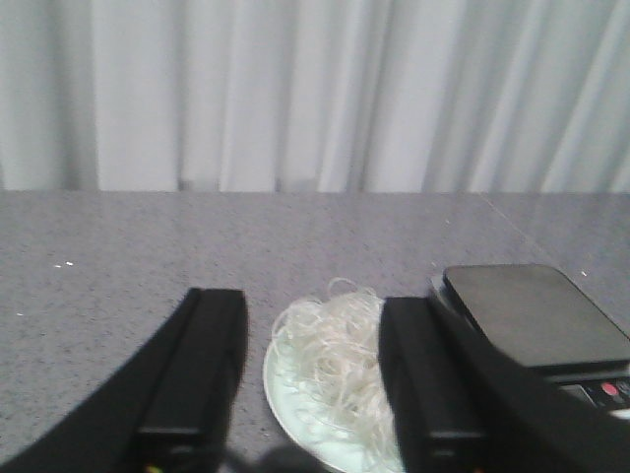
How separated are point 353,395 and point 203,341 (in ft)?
0.92

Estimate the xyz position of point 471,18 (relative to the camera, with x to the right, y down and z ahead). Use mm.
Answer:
(214, -270, 670)

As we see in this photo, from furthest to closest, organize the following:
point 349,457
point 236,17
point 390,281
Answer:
point 236,17 > point 390,281 > point 349,457

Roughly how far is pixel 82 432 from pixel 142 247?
51.9cm

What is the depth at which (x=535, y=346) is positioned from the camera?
418 mm

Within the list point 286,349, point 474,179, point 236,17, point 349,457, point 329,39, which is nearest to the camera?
point 349,457

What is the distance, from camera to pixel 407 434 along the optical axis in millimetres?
89

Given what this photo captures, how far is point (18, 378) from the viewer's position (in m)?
0.38

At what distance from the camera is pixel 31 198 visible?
2.083ft

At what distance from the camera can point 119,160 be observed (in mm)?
650

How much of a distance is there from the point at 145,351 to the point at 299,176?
655 mm

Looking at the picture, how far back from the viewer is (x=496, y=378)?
0.254ft

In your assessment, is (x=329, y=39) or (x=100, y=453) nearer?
(x=100, y=453)

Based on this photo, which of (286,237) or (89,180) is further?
(89,180)

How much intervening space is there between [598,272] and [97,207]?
63.9 cm

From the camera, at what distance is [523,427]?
68mm

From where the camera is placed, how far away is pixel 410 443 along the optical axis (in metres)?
0.09

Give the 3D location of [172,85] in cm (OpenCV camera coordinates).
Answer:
(-18.6, -16.8, 63.1)

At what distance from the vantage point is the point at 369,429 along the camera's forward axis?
1.096ft

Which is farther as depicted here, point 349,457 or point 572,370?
point 572,370

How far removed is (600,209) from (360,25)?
49.1 cm

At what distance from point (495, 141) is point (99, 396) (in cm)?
75.3

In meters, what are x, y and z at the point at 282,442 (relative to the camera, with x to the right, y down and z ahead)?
(-0.024, 0.164, 0.349)
